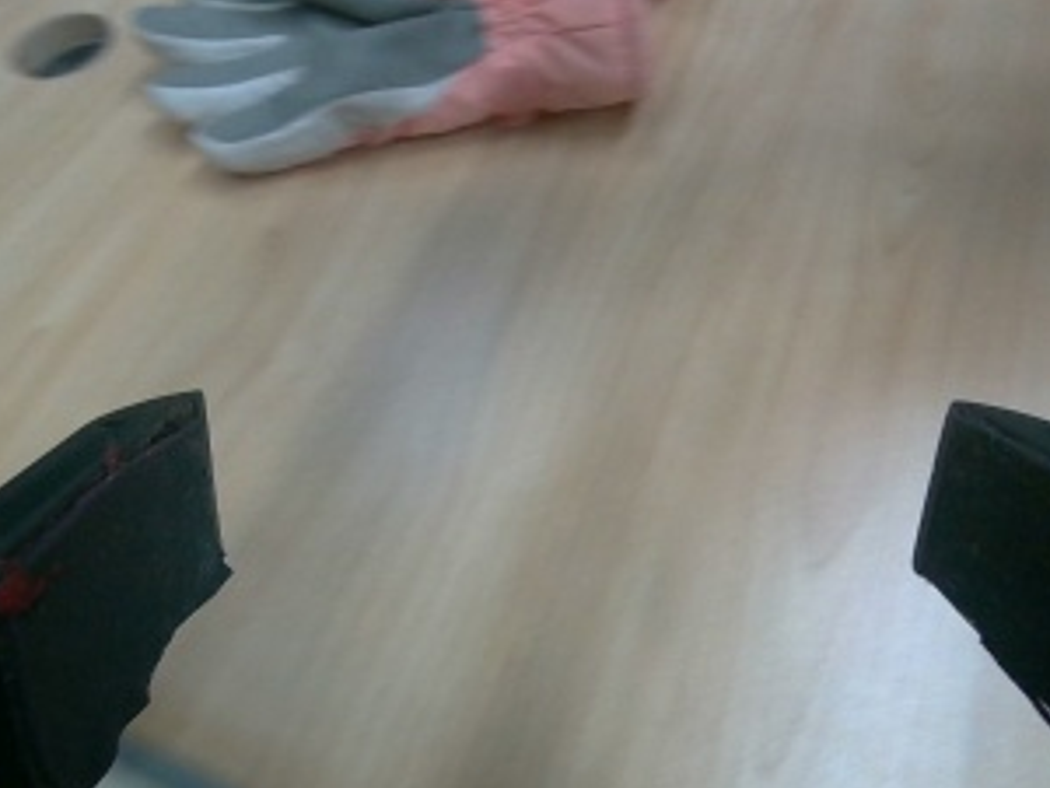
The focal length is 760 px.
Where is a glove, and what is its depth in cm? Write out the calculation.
Location: (320, 68)
Endpoints: (155, 77), (642, 77)
Span in the image = 642 − 155 = 487 px
Real span ≈ 19.8 cm
Depth = focal length × real span ÷ span in the image = 760 × 19.8 ÷ 487 = 30.9 cm
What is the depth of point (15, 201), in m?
0.32
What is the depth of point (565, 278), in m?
0.28
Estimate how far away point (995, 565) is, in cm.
7.9
